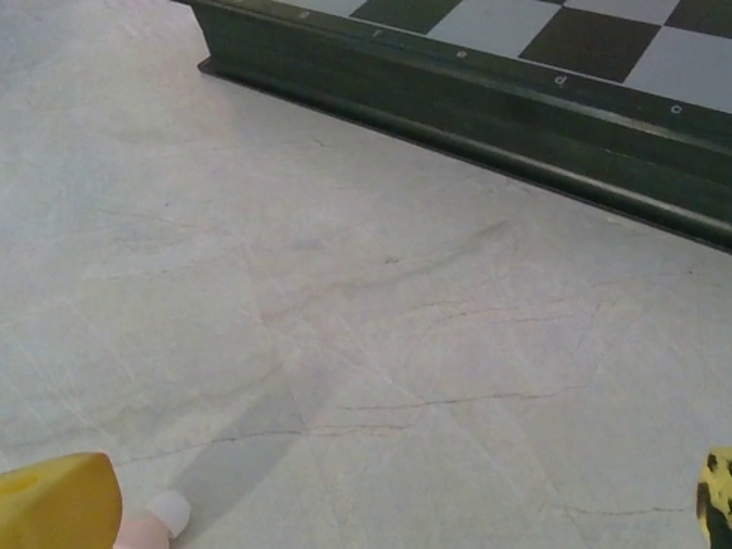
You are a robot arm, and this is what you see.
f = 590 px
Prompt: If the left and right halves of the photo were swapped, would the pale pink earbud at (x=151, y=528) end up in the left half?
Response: no

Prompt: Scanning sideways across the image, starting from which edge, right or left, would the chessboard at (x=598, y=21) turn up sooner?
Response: right

